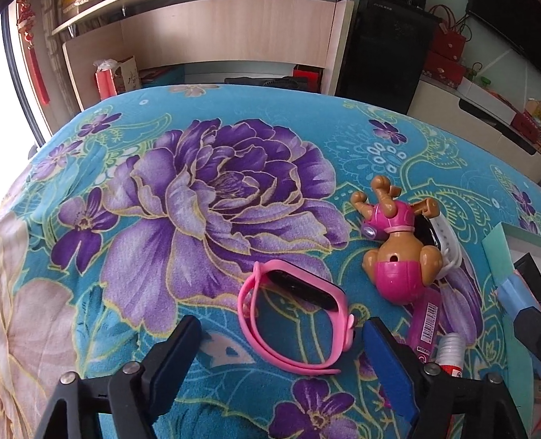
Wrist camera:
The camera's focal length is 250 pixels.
pink watch position in the image = (295, 317)
farther target (the purple barcoded tube, the point at (208, 49)) = the point at (208, 49)
pixel of the flowered blue cloth = (156, 218)
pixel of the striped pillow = not in the image
